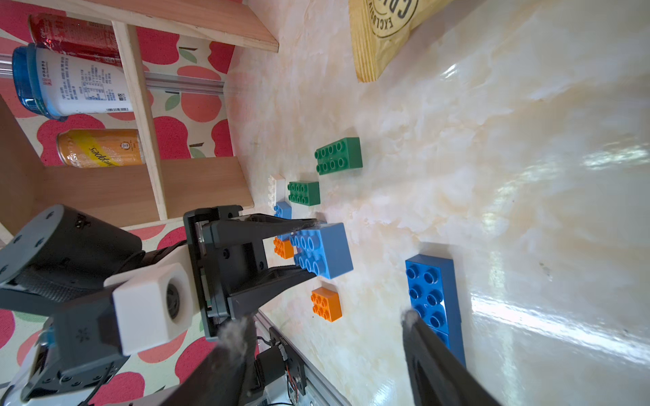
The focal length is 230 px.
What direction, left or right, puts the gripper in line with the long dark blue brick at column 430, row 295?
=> Right
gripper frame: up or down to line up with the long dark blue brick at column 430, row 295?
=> Down
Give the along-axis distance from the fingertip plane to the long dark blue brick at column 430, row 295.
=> 6.1 centimetres
